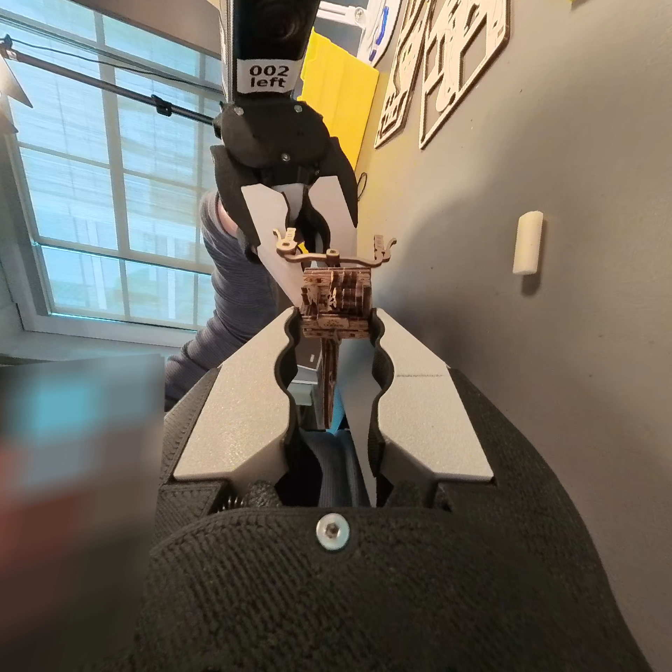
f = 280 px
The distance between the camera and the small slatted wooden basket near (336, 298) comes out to fourteen centimetres.
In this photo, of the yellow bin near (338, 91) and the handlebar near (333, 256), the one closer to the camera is the handlebar.
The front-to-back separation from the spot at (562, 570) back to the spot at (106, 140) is two hundred twenty-five centimetres.
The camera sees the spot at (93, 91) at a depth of two hundred fourteen centimetres.
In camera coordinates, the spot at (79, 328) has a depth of two hundred ninety-three centimetres.
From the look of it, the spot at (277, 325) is twelve centimetres from the camera.
